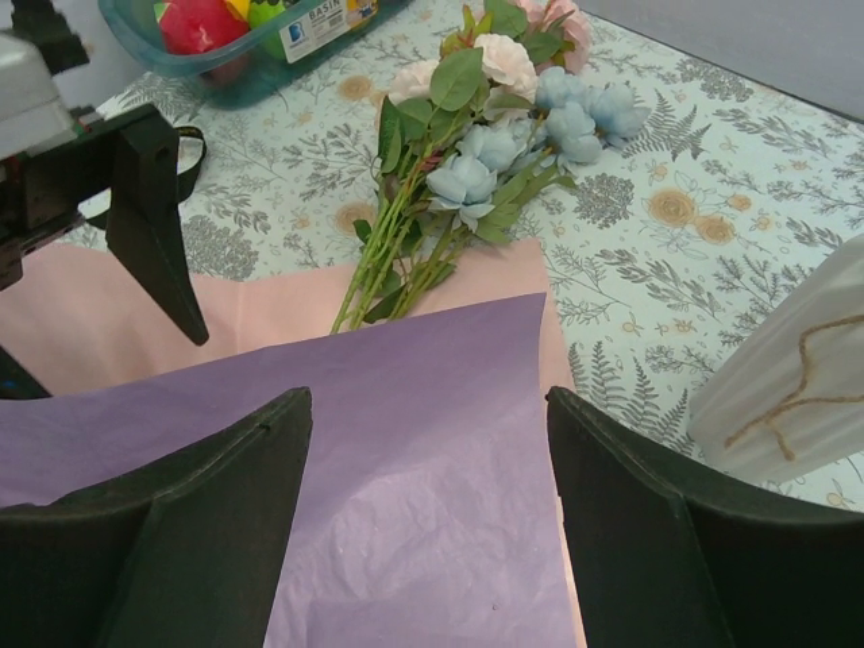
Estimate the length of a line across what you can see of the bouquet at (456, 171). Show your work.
Physical size ~ 16.3 cm
Edges: (392, 86), (508, 240)
Size in the image = sqrt((508 - 392)**2 + (240 - 86)**2) = 193 px
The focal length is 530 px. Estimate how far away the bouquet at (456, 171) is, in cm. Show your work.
Distance = focal length * physical size / size in the image = 530 * 16.3 / 193 = 44.8 cm
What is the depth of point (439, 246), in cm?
45.5
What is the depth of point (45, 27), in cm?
15.1
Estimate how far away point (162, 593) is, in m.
0.069
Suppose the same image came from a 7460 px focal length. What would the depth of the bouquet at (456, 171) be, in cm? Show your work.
Distance = focal length * physical size / size in the image = 7460 * 16.3 / 193 = 630.0 cm
